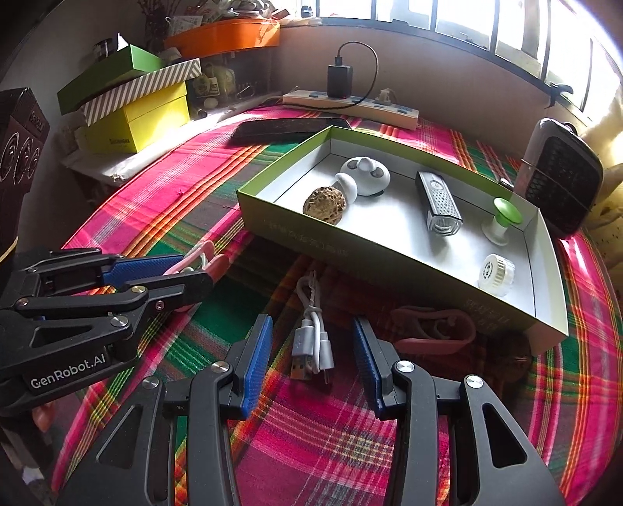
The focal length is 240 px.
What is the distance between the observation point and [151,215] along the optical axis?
0.189m

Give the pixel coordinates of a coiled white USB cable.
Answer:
[311, 334]

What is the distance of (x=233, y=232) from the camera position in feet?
0.565

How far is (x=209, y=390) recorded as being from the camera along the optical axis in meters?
0.064

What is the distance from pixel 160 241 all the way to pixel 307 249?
0.123 metres

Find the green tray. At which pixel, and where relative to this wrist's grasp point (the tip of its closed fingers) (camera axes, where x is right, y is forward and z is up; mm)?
[350, 249], offset (21, -1, 43)

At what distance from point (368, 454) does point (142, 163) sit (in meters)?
0.435

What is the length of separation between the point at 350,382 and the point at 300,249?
8.4cm

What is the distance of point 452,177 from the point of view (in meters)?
0.193

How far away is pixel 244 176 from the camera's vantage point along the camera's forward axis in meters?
0.224

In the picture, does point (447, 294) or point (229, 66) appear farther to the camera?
point (229, 66)

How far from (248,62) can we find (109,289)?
0.542 meters

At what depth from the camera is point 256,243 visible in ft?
0.540

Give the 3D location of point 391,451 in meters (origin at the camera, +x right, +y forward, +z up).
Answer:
(0.039, 0.083, -0.092)

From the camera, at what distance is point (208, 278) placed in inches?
4.92

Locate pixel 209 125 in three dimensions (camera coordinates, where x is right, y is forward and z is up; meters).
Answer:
(-0.187, 0.367, 0.253)

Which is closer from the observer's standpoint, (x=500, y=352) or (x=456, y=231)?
(x=500, y=352)

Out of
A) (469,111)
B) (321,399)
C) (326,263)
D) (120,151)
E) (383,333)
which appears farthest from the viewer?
(469,111)

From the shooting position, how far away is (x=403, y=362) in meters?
0.077
